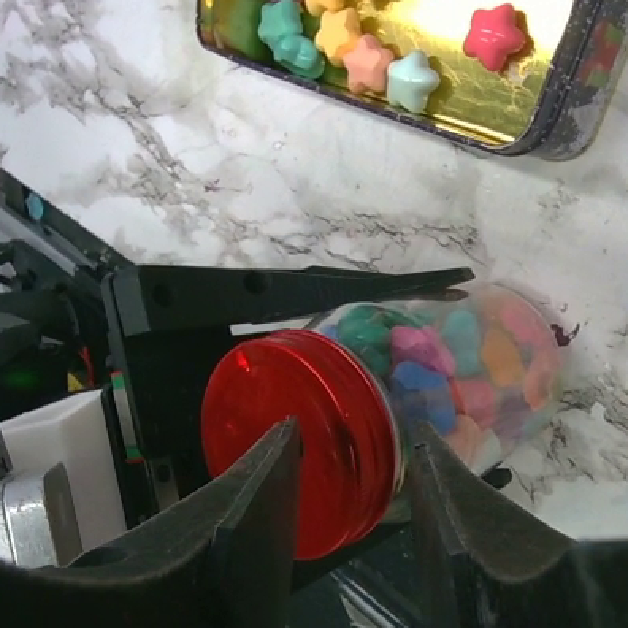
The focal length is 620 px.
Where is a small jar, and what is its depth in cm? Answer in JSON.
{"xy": [465, 365], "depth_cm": 19.5}
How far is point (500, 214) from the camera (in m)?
0.259
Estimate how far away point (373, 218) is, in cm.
29.8
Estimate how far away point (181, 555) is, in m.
0.073
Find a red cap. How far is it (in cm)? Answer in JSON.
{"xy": [286, 373], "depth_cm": 16.5}
